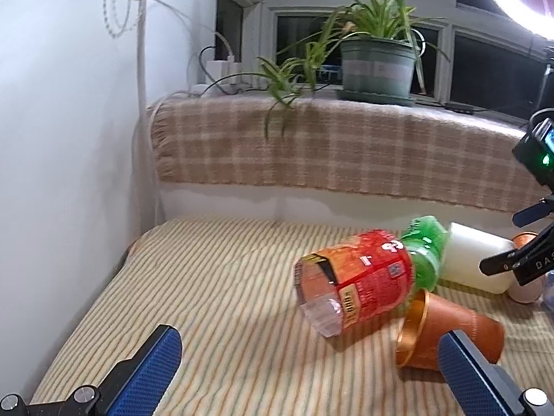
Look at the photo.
Question: Suppose a depth-based mist overlay is applied to the picture. Which of the potted plant or the red cup would be hidden less by the mist?
Answer: The red cup

Question: Does a band rising from the image's bottom edge touch the potted plant before it touches the red cup?
Answer: No

Question: If a sonar at the camera pinged, whose echo would come back last, the potted plant or the red cup?
Answer: The potted plant

